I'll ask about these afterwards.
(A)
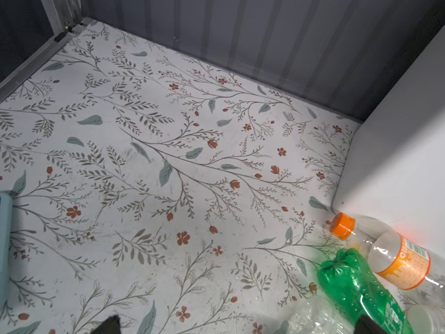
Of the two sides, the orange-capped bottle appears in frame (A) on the right.
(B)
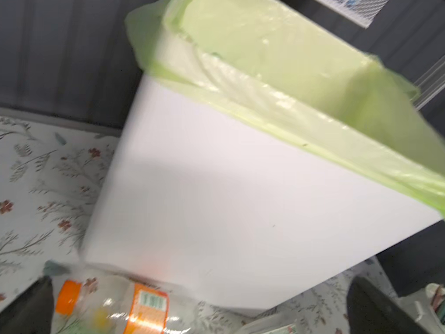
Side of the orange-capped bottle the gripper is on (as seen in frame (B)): right
